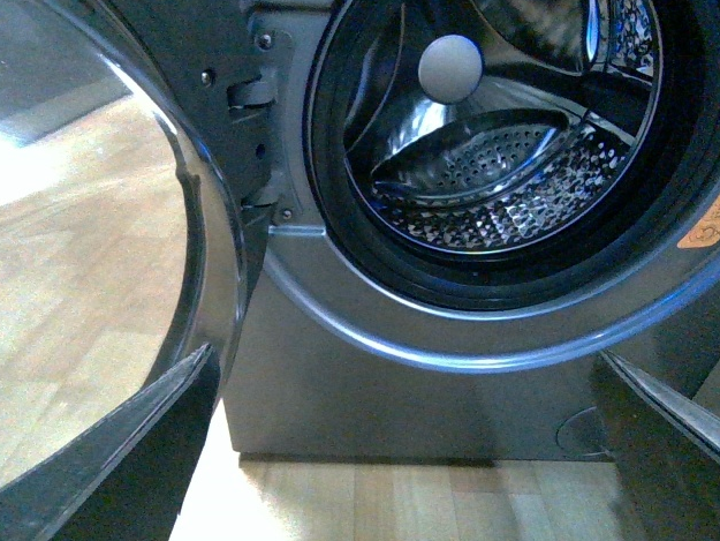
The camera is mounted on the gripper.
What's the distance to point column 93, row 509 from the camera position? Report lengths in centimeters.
Roughly 6.1 centimeters.
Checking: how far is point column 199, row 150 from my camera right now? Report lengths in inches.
Roughly 9.2 inches.
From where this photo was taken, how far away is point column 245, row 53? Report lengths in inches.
Roughly 13.3 inches.
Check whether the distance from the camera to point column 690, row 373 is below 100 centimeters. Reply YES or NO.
YES.
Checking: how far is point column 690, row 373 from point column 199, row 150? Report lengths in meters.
Roughly 0.628 meters.
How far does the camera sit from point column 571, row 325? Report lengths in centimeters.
Roughly 53.3 centimeters.
